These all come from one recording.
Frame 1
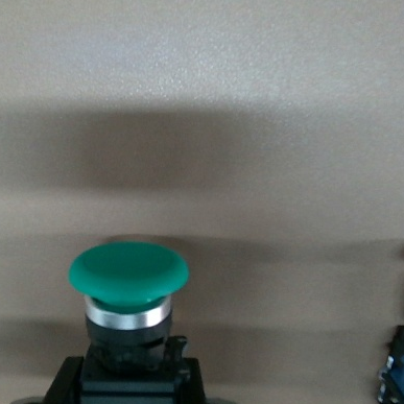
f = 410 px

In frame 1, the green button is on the left.
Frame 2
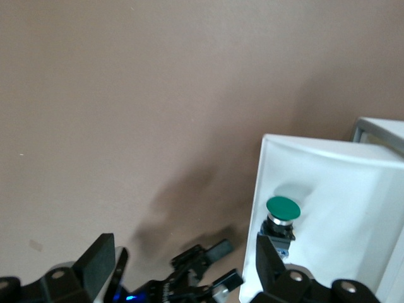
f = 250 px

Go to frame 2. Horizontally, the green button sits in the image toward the right.
